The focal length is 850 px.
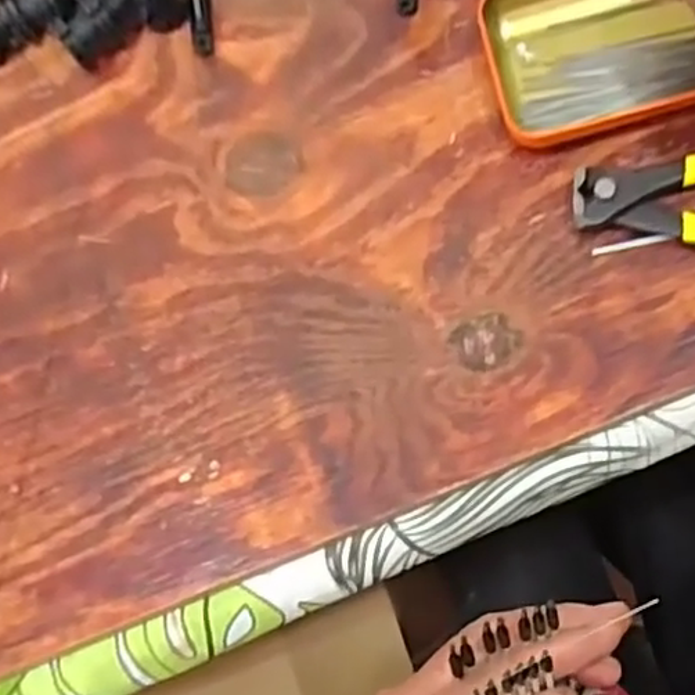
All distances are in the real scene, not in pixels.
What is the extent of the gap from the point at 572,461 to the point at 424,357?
8.5 cm

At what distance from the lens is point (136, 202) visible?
47.3cm

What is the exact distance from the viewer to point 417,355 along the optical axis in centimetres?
41.1

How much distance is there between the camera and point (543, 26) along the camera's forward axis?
0.440 m

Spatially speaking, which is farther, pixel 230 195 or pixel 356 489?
pixel 230 195

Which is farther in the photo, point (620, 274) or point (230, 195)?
point (230, 195)

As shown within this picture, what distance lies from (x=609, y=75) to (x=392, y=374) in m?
0.176

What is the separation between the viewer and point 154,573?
411 mm

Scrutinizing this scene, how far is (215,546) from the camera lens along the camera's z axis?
408 millimetres

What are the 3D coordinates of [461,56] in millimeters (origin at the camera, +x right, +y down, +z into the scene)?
(60, -136, 454)

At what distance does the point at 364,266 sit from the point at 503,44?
4.85 inches

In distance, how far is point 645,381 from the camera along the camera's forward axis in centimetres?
37.8

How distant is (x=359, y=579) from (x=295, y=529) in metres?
0.041

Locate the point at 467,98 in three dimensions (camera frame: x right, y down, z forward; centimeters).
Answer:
(6.2, -11.5, 44.5)

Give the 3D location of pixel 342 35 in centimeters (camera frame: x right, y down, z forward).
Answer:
(0.4, -14.5, 47.1)

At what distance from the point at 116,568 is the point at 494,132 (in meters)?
0.271

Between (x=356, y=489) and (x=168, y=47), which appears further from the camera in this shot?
(x=168, y=47)

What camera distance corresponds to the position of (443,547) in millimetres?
411

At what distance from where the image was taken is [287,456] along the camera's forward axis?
16.23 inches

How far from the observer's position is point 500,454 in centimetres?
38.3

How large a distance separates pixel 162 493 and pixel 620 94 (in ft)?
0.939
